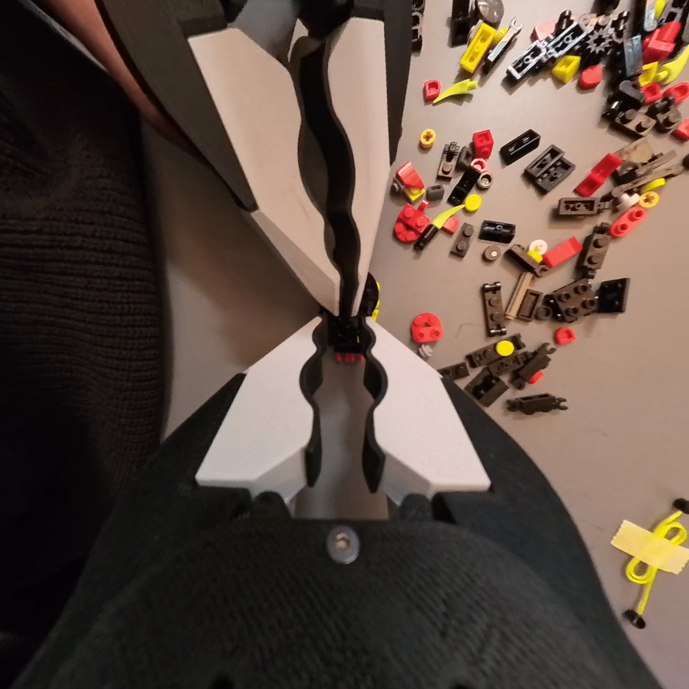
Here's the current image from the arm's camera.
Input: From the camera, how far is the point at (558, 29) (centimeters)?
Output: About 13.8 cm.
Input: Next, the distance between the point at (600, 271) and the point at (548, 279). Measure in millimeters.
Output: About 24 mm.
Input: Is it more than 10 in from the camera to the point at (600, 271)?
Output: No
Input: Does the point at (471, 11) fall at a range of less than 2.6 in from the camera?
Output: No
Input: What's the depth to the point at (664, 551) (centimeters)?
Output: It's 15.0 cm away.
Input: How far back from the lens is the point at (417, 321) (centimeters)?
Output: Approximately 16.1 cm.
